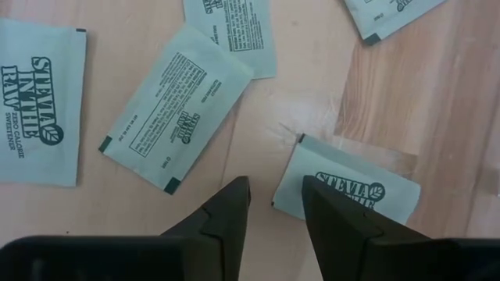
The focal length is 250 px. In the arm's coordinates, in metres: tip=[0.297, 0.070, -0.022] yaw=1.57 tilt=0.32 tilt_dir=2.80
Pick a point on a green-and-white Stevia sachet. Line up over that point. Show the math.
Green-and-white Stevia sachet: pixel (380, 16)
Going straight down, the gripper lands at: (274, 183)
Error right in the picture ≈ 0.048 m
Error up in the picture ≈ 0.075 m
Picture right, in the arm's axes = (cos(yaw), sin(yaw)) = (cos(1.57), sin(1.57)) = (0.001, 1.000)
Picture up, in the arm's axes = (-sin(yaw), cos(yaw)) = (-1.000, 0.001)
Move = error right × picture right + error up × picture up = 0.048 × (0.001, 1.000) + 0.075 × (-1.000, 0.001) = (-0.075, 0.048) m
Goal = tip + move = (0.297, 0.070) + (-0.075, 0.048) = (0.222, 0.118) m
Length of the move = √((-0.075)² + 0.048²) = 0.089 m
Lined up before moving (within 0.02 m)? 0.089 ≥ 0.02, so no
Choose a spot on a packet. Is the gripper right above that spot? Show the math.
Packet: pixel (42, 50)
Going straight down, the gripper lands at: (274, 183)
Error right in the picture ≈ -0.093 m
Error up in the picture ≈ 0.055 m
Picture right, in the arm's axes = (cos(yaw), sin(yaw)) = (cos(1.57), sin(1.57)) = (0.001, 1.000)
Picture up, in the arm's axes = (-sin(yaw), cos(yaw)) = (-1.000, 0.001)
Move = error right × picture right + error up × picture up = -0.093 × (0.001, 1.000) + 0.055 × (-1.000, 0.001) = (-0.055, -0.093) m
Goal = tip + move = (0.297, 0.070) + (-0.055, -0.093) = (0.242, -0.023) m
Length of the move = √((-0.055)² + (-0.093)²) = 0.108 m
Lined up (within 0.02 m)? 0.108 ≥ 0.02, so no
